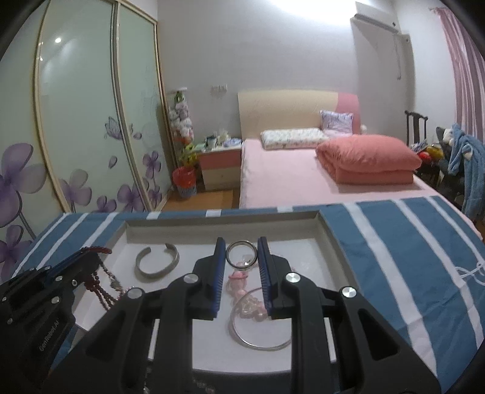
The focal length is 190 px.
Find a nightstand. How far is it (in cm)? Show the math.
Pixel: (219, 163)
Edges: (219, 147), (223, 189)
Span in the image = √((223 - 219)² + (189 - 147)²) = 42 px
Actual span ≈ 45.9 cm
Distance = focal length × actual span / span in the image = 190 × 45.9 / 42 = 207.6 cm
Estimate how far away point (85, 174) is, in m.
0.86
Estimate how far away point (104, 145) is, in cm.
102.2
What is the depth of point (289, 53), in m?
1.59
